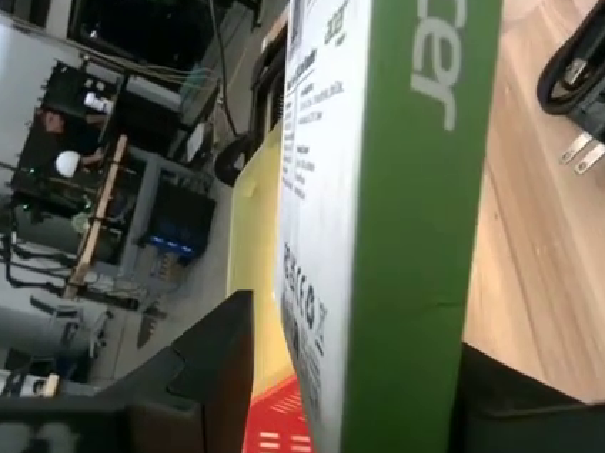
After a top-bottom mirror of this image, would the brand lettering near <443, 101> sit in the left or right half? right
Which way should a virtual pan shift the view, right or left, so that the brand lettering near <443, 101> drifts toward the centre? right
